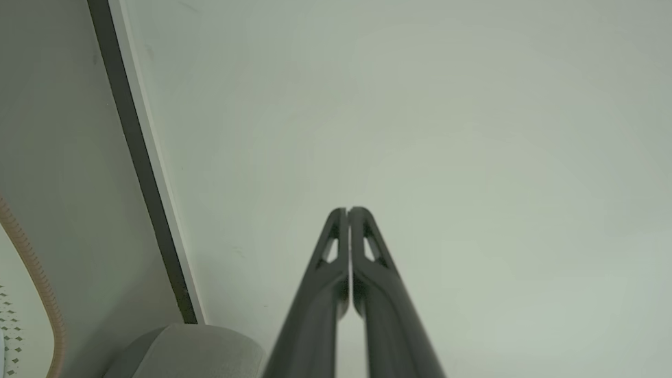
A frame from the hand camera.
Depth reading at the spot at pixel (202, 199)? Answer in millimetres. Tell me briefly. Around 820 mm.
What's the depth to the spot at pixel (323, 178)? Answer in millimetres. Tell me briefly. It's 772 mm away.
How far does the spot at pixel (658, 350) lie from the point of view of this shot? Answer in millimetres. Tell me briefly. 959 mm, roughly.
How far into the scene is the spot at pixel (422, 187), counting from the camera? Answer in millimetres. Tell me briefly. The depth is 771 mm.
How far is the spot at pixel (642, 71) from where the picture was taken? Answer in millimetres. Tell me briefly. The spot at pixel (642, 71) sits about 624 mm away.
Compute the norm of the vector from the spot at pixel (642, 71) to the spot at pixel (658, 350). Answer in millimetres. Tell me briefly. Close to 892 mm.
